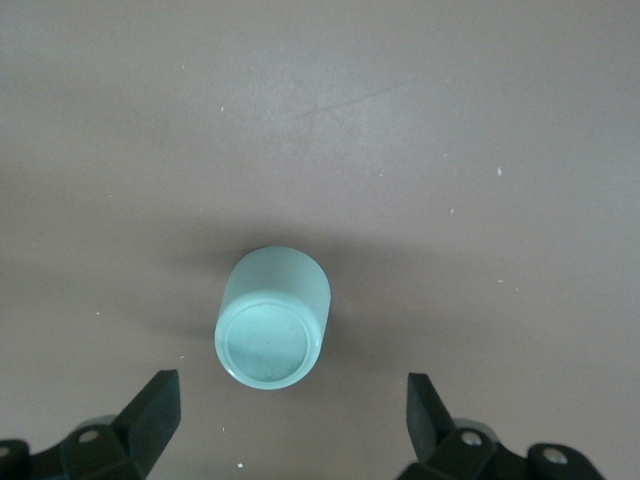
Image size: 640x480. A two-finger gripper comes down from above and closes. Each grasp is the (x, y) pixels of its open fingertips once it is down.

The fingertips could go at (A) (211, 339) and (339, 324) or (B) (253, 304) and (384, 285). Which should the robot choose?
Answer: A

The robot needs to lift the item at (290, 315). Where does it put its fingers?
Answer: [[209, 293], [339, 332]]

